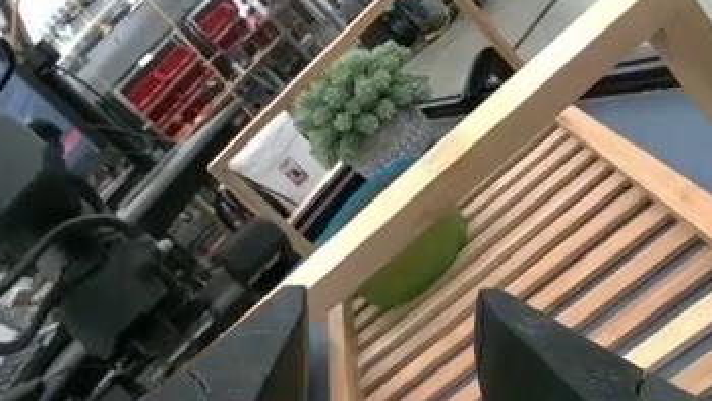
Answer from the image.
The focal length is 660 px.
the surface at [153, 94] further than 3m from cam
Yes.
